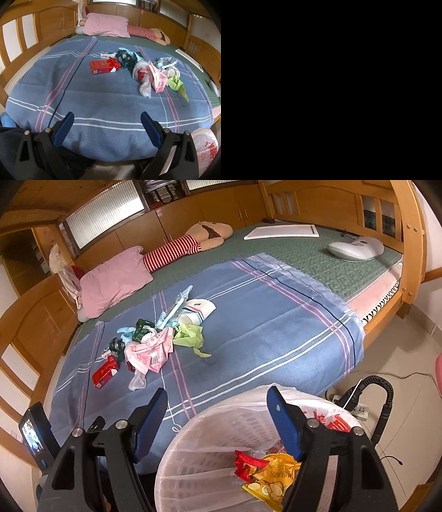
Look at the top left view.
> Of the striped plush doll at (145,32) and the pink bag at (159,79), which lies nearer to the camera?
The pink bag.
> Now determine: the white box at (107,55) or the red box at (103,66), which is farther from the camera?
The white box.
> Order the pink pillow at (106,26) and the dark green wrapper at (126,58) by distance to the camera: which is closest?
The dark green wrapper.
